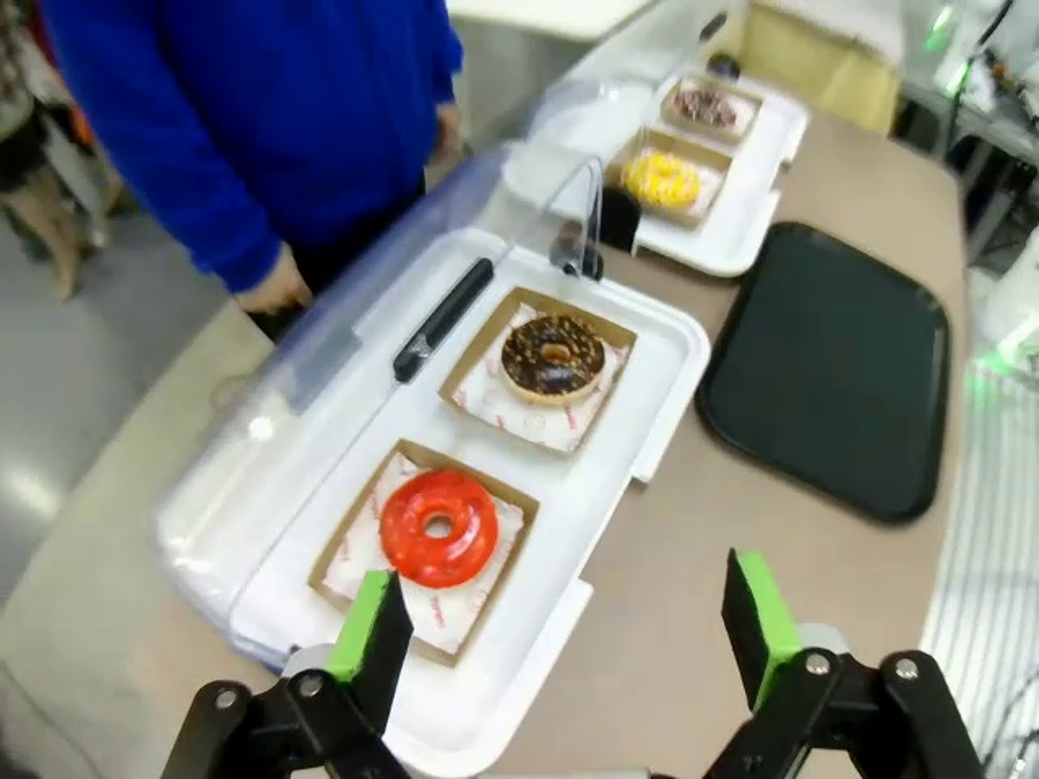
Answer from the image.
[request] How wide is the red donut, so I know how far to open the claw?
[reply] 0.087 m.
